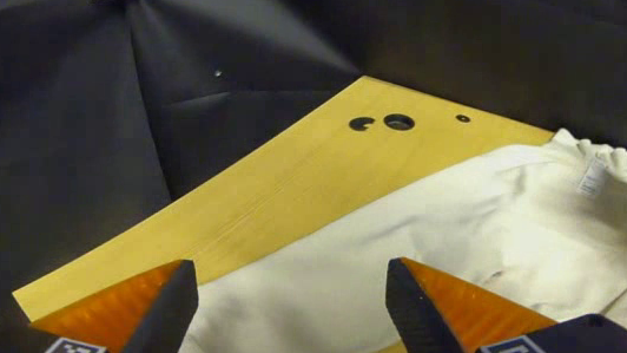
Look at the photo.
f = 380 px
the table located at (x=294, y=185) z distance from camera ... 19.6 inches
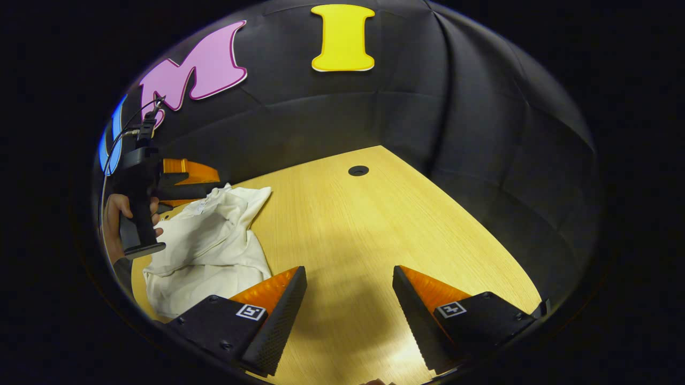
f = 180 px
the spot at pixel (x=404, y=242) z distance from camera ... 9.9 inches
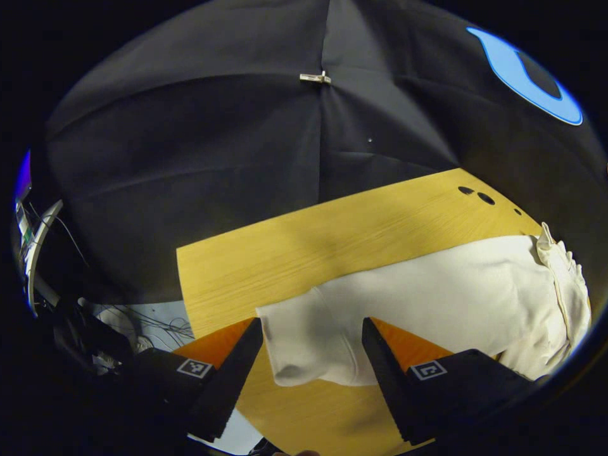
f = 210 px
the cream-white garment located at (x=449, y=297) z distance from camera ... 6.6 inches
